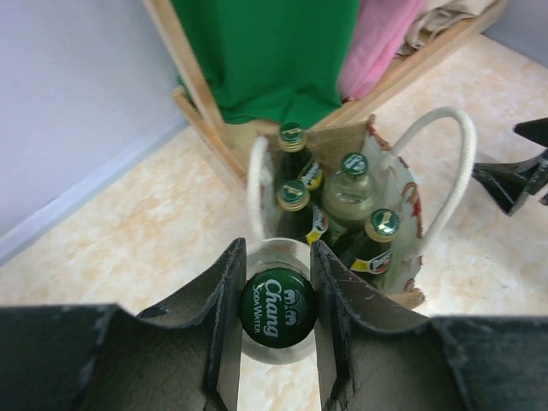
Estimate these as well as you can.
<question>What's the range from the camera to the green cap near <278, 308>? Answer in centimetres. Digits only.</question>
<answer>11.1</answer>
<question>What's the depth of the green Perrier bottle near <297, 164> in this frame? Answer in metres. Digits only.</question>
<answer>0.365</answer>
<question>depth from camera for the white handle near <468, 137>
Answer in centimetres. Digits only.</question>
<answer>24.2</answer>
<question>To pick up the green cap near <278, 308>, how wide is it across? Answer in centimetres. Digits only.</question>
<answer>2.6</answer>
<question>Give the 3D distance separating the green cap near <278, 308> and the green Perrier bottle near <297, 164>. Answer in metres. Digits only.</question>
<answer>0.267</answer>
